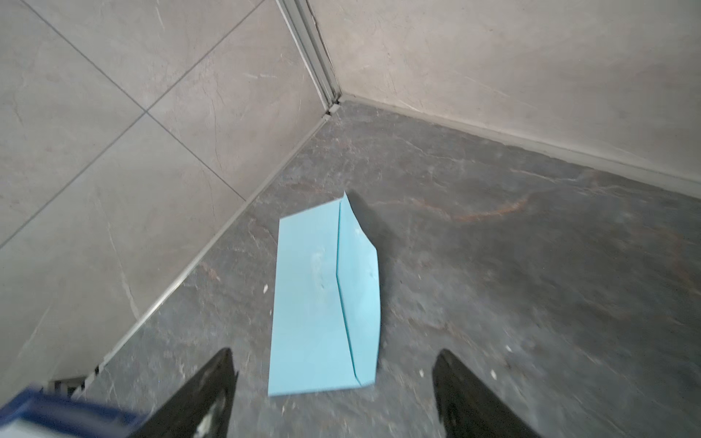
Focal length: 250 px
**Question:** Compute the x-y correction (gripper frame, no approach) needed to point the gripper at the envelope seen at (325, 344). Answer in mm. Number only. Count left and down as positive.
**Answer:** (9, 150)

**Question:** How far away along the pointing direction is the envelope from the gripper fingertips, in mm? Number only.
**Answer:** 122

